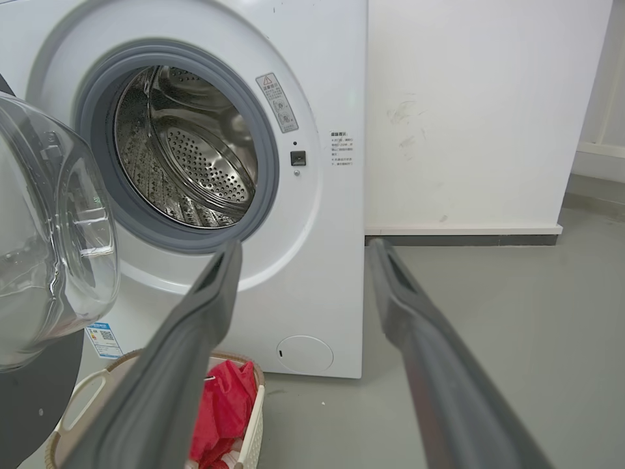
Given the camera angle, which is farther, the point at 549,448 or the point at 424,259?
the point at 424,259

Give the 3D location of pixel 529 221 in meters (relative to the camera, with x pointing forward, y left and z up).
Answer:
(1.084, -0.720, 0.042)

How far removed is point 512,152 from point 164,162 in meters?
1.030

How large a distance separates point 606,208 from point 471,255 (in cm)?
66.4

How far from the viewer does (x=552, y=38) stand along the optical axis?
83.2 cm

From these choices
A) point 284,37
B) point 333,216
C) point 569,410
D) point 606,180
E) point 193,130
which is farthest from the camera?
point 606,180

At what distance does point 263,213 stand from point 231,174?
42.4cm

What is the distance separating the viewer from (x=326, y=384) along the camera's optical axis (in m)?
0.689

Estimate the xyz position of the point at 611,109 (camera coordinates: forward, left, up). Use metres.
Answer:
(1.186, -1.113, 0.467)

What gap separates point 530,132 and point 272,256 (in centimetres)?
88.1

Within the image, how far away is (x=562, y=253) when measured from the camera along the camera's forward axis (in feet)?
3.512

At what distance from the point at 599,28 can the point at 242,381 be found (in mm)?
1188

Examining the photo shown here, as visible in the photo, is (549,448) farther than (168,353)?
Yes

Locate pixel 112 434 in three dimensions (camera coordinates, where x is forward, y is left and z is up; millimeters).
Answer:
(56, 36, -36)

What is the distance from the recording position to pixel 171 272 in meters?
0.602

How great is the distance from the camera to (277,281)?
564 millimetres

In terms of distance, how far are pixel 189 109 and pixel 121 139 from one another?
0.279m

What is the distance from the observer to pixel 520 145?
97.4cm

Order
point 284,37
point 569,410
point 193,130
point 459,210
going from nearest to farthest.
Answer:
point 284,37 → point 569,410 → point 193,130 → point 459,210

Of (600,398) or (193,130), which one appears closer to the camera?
(600,398)

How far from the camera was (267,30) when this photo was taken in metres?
0.389

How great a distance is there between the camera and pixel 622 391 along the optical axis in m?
0.623

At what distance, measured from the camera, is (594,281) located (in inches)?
36.45
